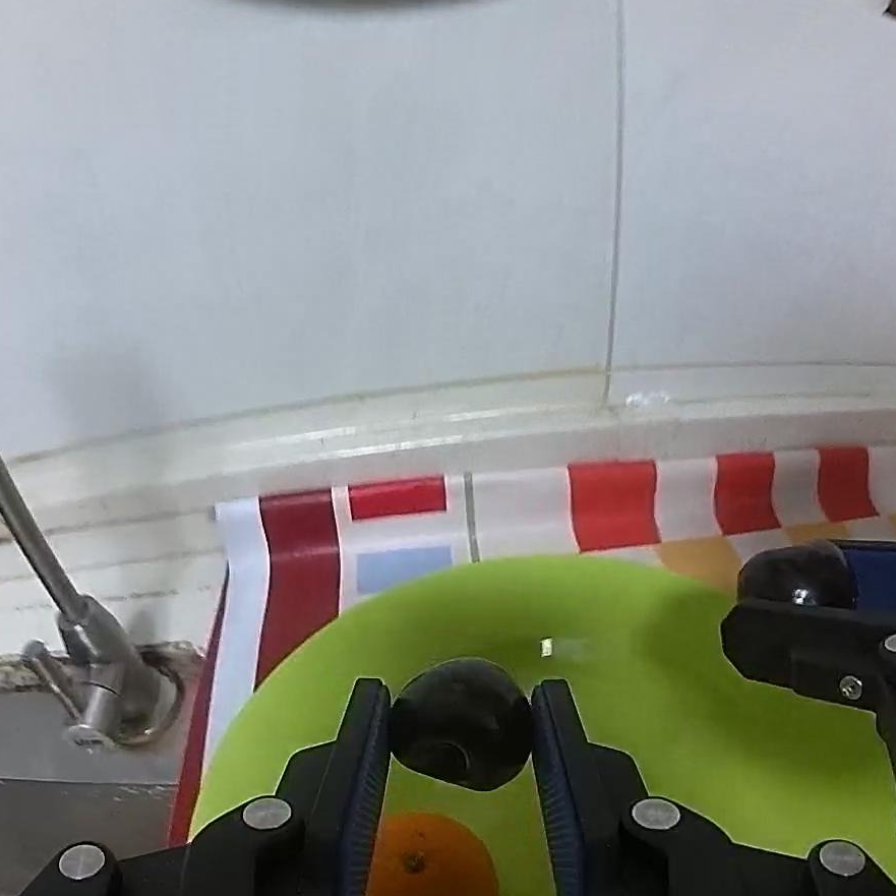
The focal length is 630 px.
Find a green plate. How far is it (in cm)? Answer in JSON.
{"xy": [650, 651], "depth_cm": 21.1}
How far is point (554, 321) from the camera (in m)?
0.246
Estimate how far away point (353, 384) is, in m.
0.254
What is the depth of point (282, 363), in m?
0.243
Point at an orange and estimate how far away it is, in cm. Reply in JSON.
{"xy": [428, 882], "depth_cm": 13.2}
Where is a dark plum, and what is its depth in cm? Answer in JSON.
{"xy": [460, 737], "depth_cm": 10.9}
